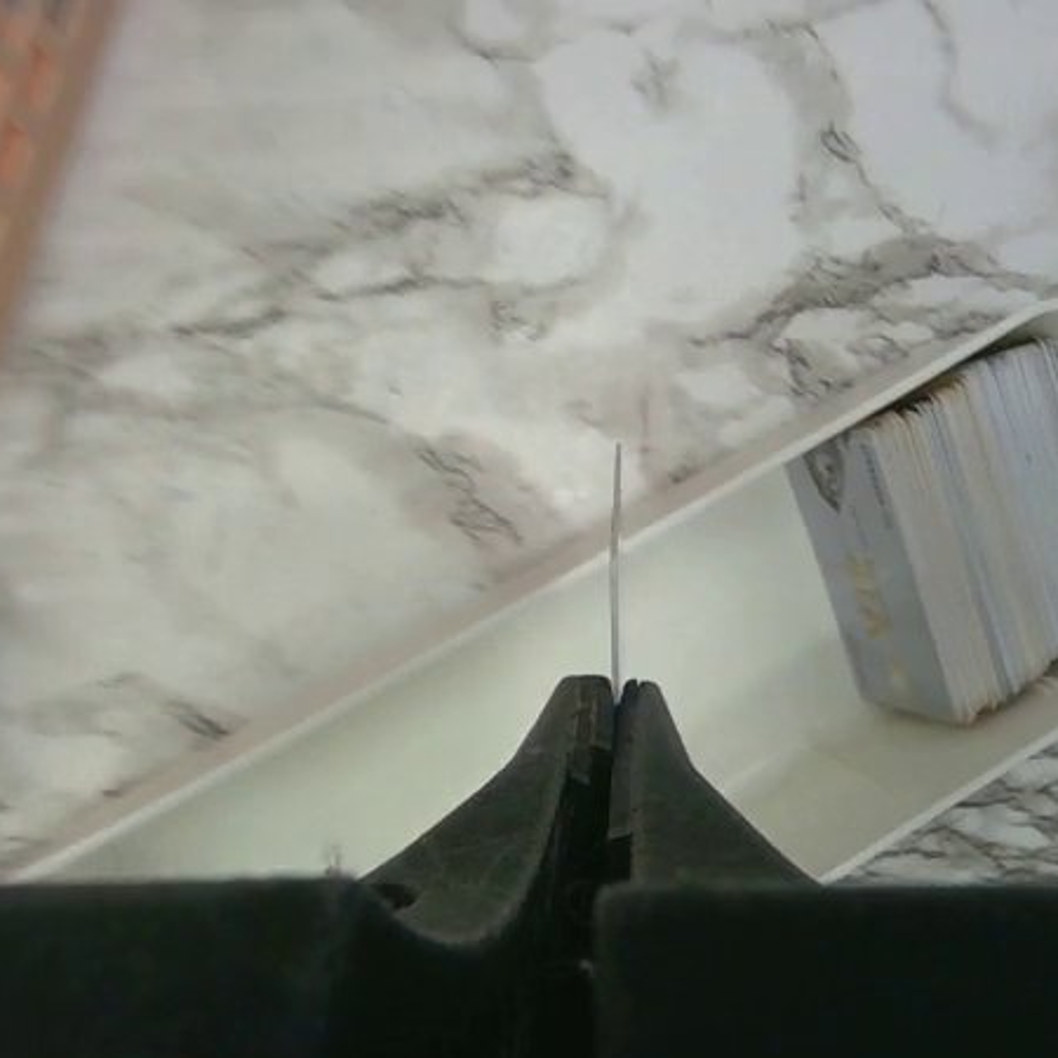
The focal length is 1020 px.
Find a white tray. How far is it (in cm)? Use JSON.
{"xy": [320, 788], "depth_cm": 30.1}
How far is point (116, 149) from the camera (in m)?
0.280
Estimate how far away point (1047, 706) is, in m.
0.275
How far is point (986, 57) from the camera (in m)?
0.332
